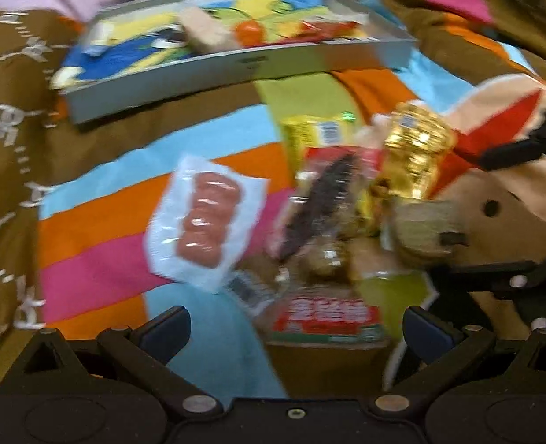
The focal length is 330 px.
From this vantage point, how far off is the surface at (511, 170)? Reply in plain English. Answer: 22.4 cm.
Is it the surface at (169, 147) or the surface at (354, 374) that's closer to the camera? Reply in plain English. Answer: It's the surface at (354, 374).
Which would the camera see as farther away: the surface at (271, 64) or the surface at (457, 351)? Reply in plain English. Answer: It's the surface at (271, 64).
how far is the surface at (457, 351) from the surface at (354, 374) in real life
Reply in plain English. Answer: About 8.9 cm.
